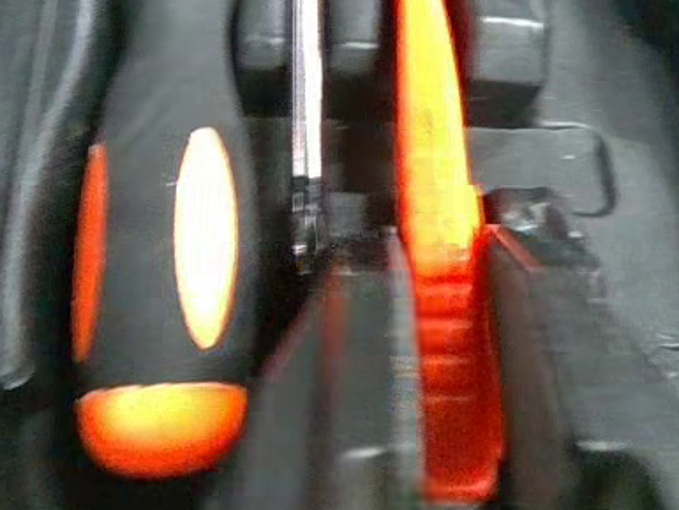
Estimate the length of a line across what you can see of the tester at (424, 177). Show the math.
Actual size ≈ 1.2 cm
Endpoints: (395, 180), (469, 173)
Size in pixels = √((469 - 395)² + (180 - 173)²) = 74 px
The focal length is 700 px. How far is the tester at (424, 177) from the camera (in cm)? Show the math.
Depth = focal length · actual size / size in pixels = 700 · 1.2 / 74 = 11.4 cm
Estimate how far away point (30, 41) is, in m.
0.104
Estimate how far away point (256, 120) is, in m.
0.119
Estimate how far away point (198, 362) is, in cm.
8.5
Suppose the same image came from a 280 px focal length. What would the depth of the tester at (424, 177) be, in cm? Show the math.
Depth = focal length · actual size / size in pixels = 280 · 1.2 / 74 = 4.5 cm
